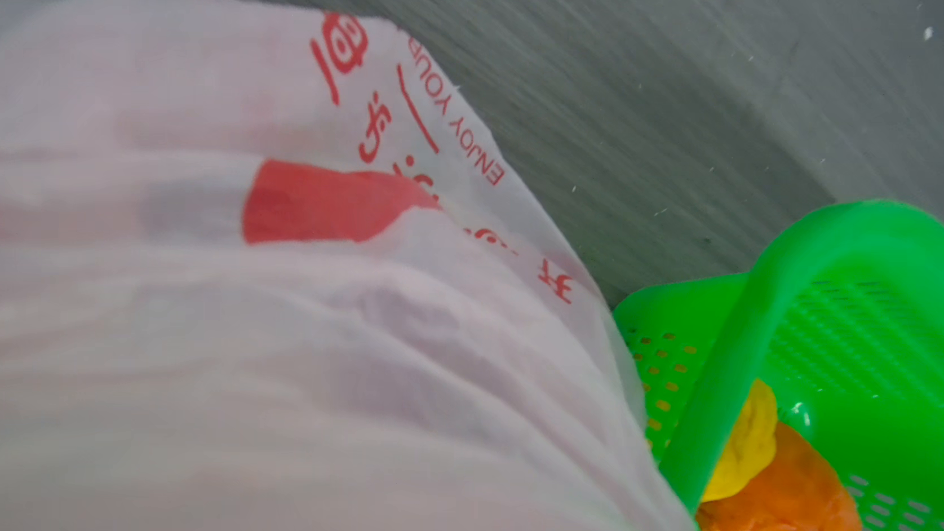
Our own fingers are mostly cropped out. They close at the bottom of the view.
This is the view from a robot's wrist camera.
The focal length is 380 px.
Operator: Vertically, in the tool's frame, how far is it from the tool tip's line to the green basket at [859, 315]?
Robot: Up: 0.004 m
Operator: What left-right shift would put the TCP in line with the yellow fruit at [750, 446]?
Robot: Right: 0.126 m
Operator: How far ahead of your fingertips is the yellow fruit at [750, 446], counting only the way the gripper faces?
Robot: 0.052 m
Operator: How much more must the gripper move forward for its fingers to be level with the green basket at [859, 315]?
Robot: 0.092 m
